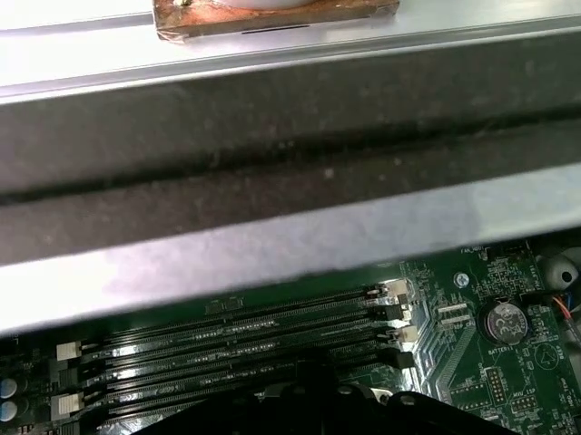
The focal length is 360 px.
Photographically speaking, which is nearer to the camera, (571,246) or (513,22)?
(571,246)

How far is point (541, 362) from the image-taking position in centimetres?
17.5

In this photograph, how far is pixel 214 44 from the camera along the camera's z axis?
22.9cm

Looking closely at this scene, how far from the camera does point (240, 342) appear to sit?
0.168m

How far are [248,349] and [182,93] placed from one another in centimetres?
15.4

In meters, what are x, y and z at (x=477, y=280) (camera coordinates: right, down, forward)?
(0.096, 0.030, 0.182)

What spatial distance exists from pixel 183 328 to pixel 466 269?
143mm

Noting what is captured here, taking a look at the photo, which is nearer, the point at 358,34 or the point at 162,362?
the point at 162,362

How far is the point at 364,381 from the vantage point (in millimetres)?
167

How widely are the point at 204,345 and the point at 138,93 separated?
0.155 meters

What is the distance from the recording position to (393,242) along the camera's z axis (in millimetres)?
30

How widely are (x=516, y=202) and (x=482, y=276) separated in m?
0.173

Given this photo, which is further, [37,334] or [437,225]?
[37,334]

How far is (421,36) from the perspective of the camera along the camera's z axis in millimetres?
240

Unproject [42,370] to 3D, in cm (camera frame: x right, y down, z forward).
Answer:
(-11.2, 6.7, 16.1)

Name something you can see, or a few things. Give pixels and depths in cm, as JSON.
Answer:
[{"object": "grey case wall", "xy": [272, 246], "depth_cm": 2.9}]

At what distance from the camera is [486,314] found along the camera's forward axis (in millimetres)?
174

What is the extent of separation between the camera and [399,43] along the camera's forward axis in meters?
0.239
